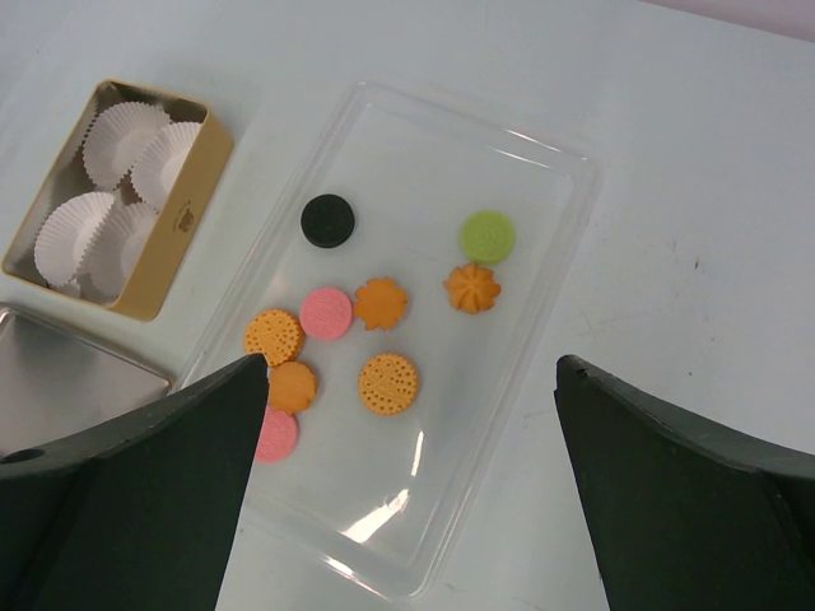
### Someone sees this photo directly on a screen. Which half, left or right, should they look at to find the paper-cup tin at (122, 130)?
Left

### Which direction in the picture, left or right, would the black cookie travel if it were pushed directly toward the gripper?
Right

